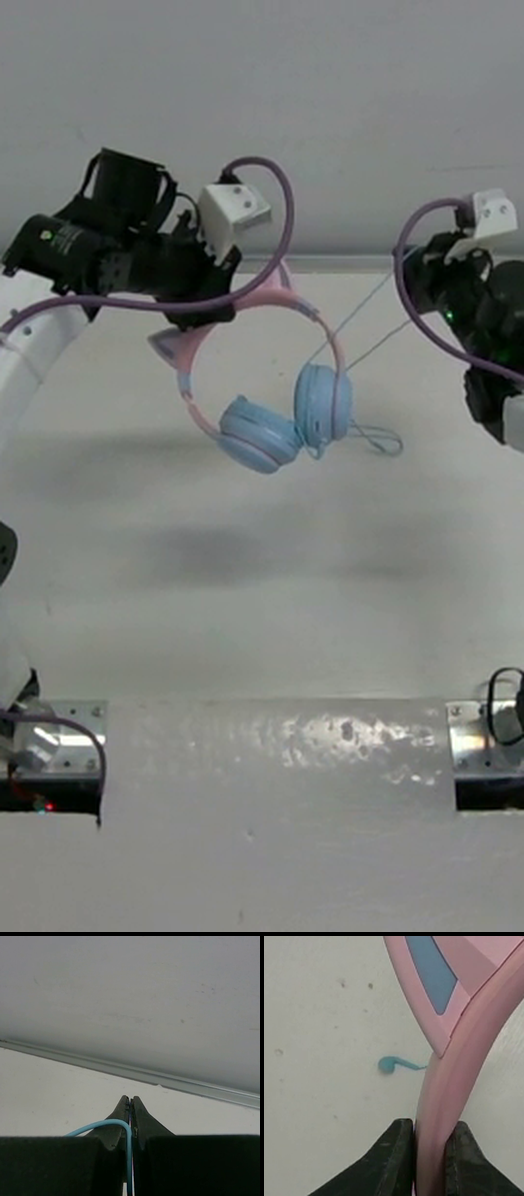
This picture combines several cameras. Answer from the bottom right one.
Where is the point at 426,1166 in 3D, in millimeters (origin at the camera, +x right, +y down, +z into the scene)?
(9, 28, 128)

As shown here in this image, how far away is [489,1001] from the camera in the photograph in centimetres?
12.0

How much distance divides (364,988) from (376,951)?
0.123 feet

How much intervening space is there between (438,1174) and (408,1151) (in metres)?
0.010

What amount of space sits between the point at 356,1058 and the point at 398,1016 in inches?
2.20

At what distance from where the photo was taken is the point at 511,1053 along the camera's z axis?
0.426m

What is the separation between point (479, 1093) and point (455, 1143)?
1.033 ft

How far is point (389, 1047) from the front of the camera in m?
0.445

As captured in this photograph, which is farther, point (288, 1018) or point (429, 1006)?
point (288, 1018)

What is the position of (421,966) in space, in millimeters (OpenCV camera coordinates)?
(7, -26, 121)

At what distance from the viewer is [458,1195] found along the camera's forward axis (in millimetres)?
85

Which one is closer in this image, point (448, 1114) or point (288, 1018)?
point (448, 1114)

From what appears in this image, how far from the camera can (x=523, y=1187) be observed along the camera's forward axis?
416mm

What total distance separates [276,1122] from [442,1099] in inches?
14.05

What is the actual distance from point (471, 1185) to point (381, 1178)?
1.9cm

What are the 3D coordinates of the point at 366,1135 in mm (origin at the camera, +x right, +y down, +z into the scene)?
(-25, 66, 442)

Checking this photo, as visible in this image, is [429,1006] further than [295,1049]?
No

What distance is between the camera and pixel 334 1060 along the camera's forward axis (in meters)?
0.452

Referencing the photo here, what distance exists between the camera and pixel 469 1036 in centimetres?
12.2

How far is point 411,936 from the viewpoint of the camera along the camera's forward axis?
12.0cm

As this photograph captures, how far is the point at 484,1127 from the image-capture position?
42.5 cm
